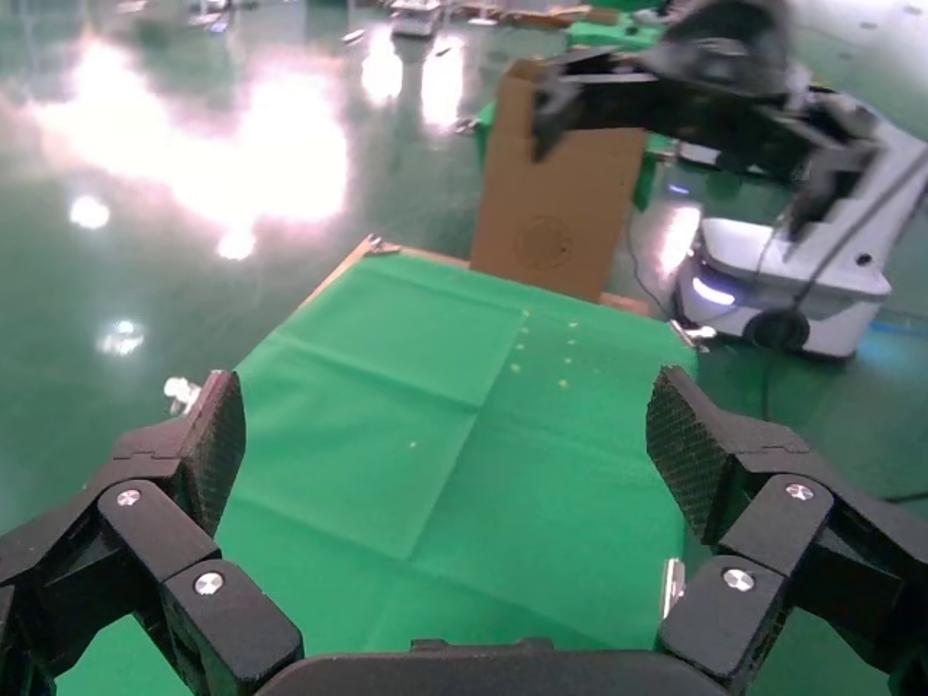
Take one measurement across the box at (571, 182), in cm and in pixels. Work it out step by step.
Actual size ≈ 39.3 cm
Edge pixels: (486, 163), (631, 196)
Size in pixels = sqrt((631 - 486)^2 + (196 - 163)^2) = 149 px
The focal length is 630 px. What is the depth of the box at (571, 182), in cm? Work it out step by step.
Distance from the camera = focal length * actual size / size in pixels = 630 * 39.3 / 149 = 166.2 cm
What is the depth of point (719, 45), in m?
0.319
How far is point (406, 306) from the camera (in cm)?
100.3
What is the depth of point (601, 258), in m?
1.774
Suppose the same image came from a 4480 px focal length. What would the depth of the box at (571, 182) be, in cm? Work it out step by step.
Distance from the camera = focal length * actual size / size in pixels = 4480 * 39.3 / 149 = 1181.6 cm
